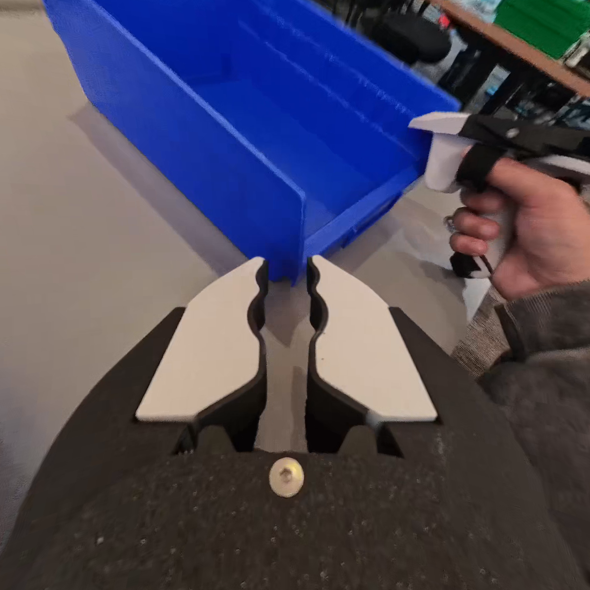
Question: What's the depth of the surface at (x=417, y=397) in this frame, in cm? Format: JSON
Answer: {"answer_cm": 6.8}

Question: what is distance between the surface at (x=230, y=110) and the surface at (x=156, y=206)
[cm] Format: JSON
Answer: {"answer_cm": 16.8}

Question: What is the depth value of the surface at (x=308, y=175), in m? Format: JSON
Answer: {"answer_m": 0.296}

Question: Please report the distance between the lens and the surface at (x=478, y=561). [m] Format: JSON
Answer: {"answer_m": 0.043}

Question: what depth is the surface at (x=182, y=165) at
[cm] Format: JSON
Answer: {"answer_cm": 20.3}

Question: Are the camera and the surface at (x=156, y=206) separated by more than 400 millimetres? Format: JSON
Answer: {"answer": false}

